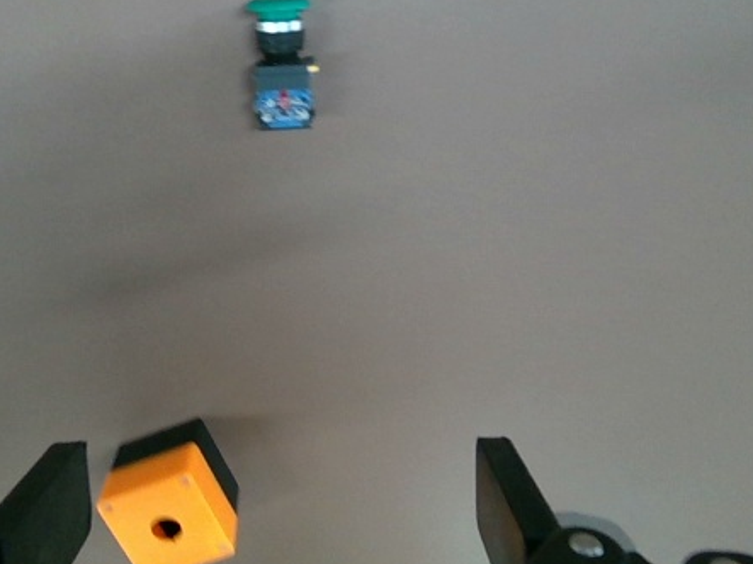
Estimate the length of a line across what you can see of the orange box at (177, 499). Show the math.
True span ≈ 9.7 cm
Edges: (107, 525), (233, 480)
Apparent span = √((233 − 107)² + (525 − 480)²) = 134 px
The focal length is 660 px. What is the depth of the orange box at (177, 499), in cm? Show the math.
Distance = focal length × true span / apparent span = 660 × 9.7 / 134 = 47.8 cm
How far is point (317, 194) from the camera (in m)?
0.451
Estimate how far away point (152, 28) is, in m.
0.410
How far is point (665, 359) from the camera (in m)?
0.507
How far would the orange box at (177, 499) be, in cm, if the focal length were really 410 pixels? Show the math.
Distance = focal length × true span / apparent span = 410 × 9.7 / 134 = 29.7 cm
